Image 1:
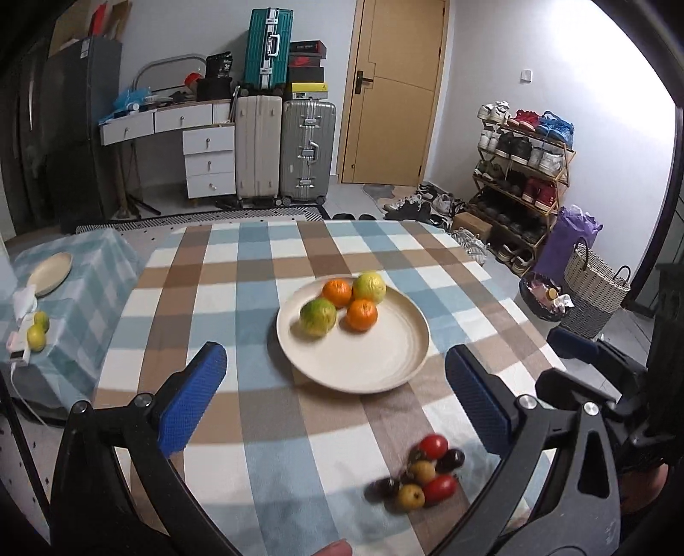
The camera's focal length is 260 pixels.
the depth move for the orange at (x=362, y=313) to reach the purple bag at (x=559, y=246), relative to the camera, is farther
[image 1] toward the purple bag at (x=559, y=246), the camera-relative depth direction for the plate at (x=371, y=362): farther
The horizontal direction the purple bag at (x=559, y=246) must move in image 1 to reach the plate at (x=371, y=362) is left.
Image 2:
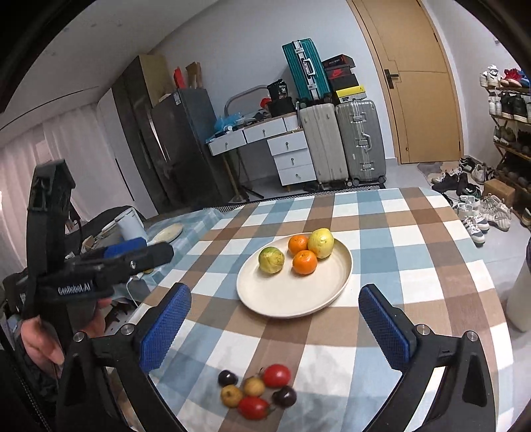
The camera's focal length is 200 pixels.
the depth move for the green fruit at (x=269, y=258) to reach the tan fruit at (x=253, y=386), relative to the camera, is closer
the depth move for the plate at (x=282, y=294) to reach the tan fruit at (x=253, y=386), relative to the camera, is closer
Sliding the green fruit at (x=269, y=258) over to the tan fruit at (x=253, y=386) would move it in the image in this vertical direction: down.
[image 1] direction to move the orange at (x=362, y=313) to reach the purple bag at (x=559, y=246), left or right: right
